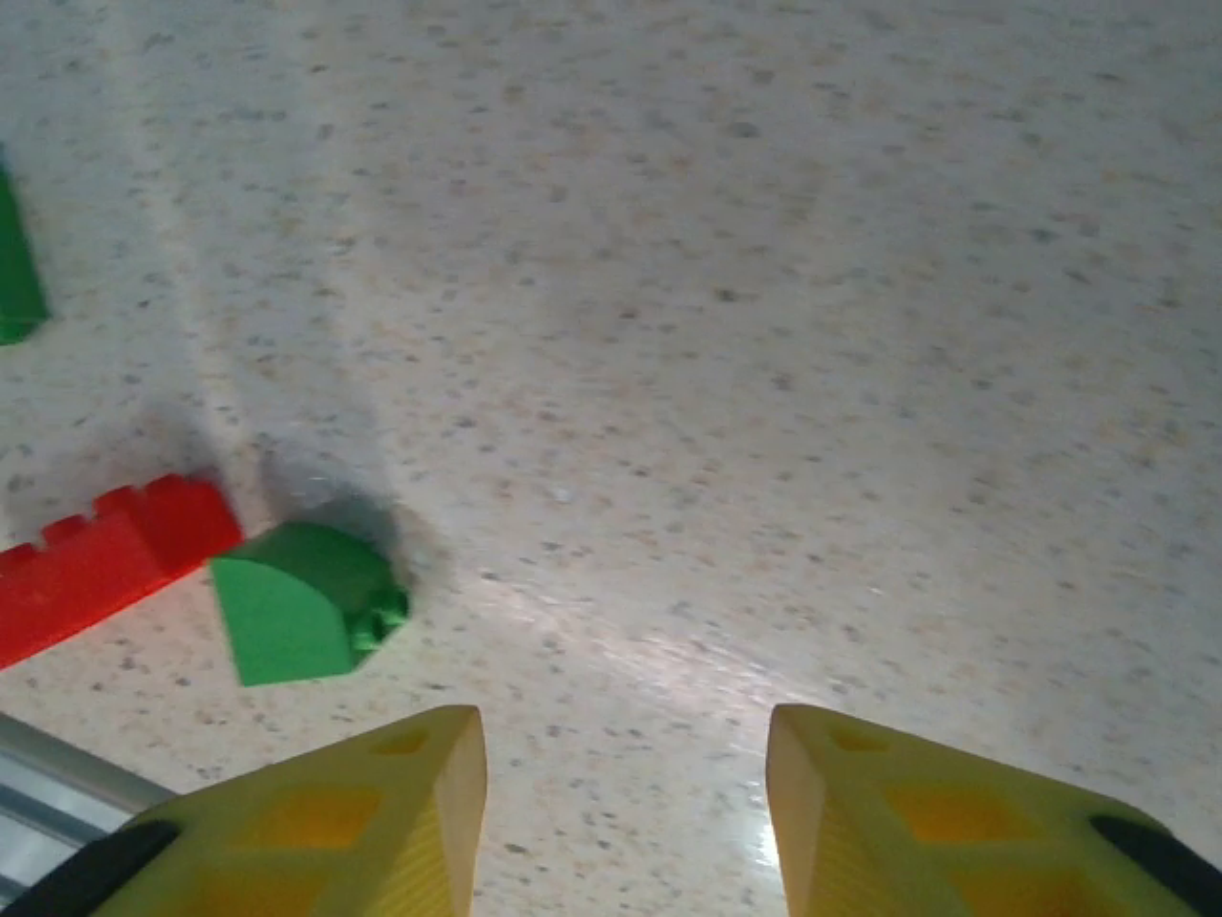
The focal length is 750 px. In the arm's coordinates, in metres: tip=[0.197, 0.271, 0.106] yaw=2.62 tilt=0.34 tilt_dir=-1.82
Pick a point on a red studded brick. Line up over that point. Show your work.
Red studded brick: at (105, 554)
Where the gripper would land: (660, 556)
Error right in the image ≈ -0.124 m
Error up in the image ≈ 0.006 m
Image right, in the arm's axes = (cos(yaw), sin(yaw)) = (cos(2.62), sin(2.62)) = (-0.867, 0.498)
Image up, in the arm's axes = (-sin(yaw), cos(yaw)) = (-0.498, -0.867)
Move = error right · image right + error up · image up = -0.124 · (-0.867, 0.498) + 0.006 · (-0.498, -0.867) = (0.105, -0.067) m
Goal = tip + move = (0.197, 0.271) + (0.105, -0.067) = (0.302, 0.204) m
Length of the move = √(0.105² + (-0.067)²) = 0.125 m
Lined up to begin with (within 0.02 m)? 0.125 ≥ 0.02, so no
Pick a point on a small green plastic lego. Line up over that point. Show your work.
Small green plastic lego: at (302, 602)
Where the gripper would land: (660, 556)
Error right in the image ≈ -0.078 m
Error up in the image ≈ -0.005 m
Image right, in the arm's axes = (cos(yaw), sin(yaw)) = (cos(2.62), sin(2.62)) = (-0.867, 0.498)
Image up, in the arm's axes = (-sin(yaw), cos(yaw)) = (-0.498, -0.867)
Move = error right · image right + error up · image up = -0.078 · (-0.867, 0.498) + (-0.005) · (-0.498, -0.867) = (0.070, -0.035) m
Goal = tip + move = (0.197, 0.271) + (0.070, -0.035) = (0.267, 0.236) m
Length of the move = √(0.070² + (-0.035)²) = 0.078 m
Lined up to begin with (within 0.02 m)? 0.078 ≥ 0.02, so no
